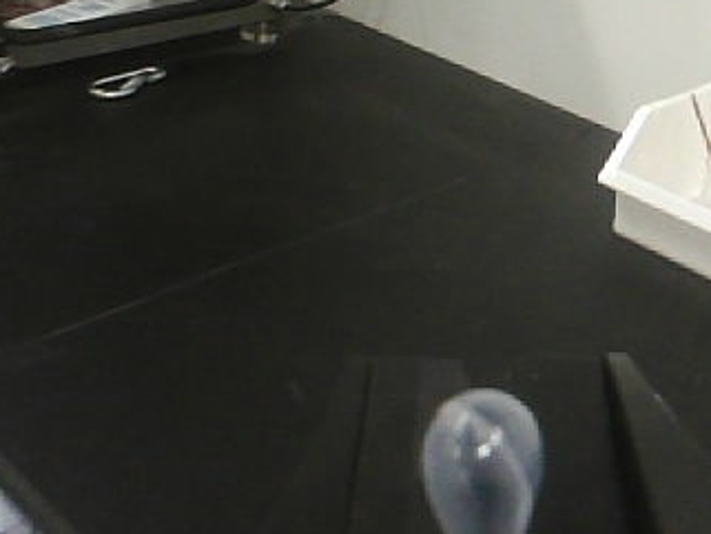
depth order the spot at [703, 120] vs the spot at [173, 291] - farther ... The spot at [703, 120]
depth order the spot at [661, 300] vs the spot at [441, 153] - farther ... The spot at [441, 153]
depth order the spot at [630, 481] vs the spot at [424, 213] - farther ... The spot at [424, 213]
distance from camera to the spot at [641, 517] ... 9.0 cm
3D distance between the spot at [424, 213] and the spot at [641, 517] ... 87.9 cm
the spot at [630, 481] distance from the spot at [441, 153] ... 99.1 cm
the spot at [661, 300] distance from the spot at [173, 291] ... 37.9 cm
